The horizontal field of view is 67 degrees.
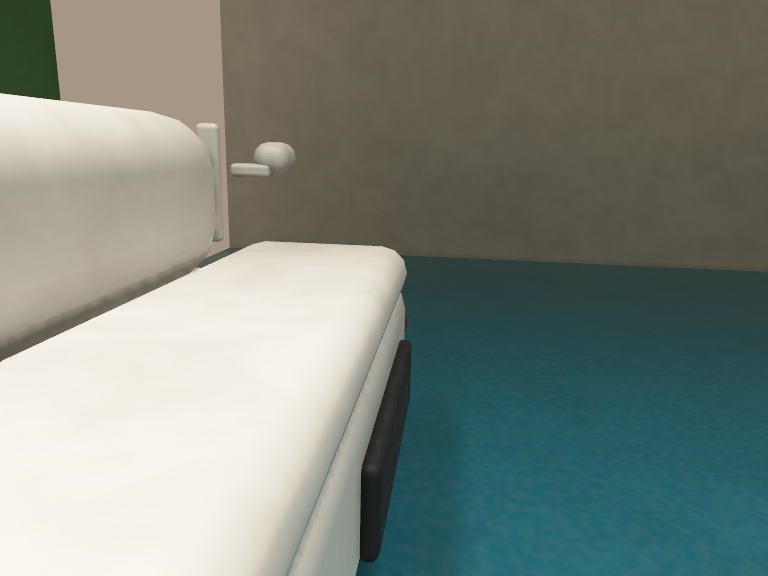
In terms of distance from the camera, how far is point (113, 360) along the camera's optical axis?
113.9cm

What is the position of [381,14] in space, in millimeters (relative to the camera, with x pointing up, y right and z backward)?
(3269, -30, -6927)

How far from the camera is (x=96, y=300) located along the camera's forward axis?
1.603 meters

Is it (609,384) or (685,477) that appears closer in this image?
(685,477)

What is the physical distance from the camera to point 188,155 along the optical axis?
2085mm

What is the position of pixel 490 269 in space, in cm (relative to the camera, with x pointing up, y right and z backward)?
(21.8, 125.3, -681.8)

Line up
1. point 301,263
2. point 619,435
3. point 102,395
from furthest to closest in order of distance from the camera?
1. point 619,435
2. point 301,263
3. point 102,395

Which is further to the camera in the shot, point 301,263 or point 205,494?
point 301,263

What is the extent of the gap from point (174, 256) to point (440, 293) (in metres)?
3.841

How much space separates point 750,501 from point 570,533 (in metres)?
0.838

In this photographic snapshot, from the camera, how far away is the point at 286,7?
704.0cm

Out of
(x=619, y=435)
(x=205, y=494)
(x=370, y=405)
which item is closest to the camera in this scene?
(x=205, y=494)

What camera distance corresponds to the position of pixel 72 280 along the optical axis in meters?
1.461

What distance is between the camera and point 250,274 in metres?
1.917

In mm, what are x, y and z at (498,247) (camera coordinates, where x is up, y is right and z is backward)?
(517, 1462, -7398)

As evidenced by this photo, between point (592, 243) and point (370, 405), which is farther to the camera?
point (592, 243)

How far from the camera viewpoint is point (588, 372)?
12.156ft

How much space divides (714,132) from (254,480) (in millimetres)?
7529

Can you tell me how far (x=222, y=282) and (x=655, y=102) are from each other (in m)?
6.559

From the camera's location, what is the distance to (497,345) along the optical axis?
4.176 m

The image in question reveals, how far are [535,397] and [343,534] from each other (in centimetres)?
232.3

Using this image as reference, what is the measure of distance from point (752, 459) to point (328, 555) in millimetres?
2471

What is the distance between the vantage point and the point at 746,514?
7.472 ft
